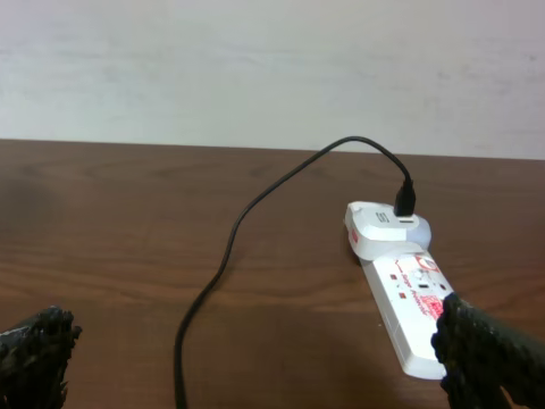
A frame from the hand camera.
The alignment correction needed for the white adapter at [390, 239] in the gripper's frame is 129 mm to the right and 95 mm down.
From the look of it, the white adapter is 329 mm from the camera.
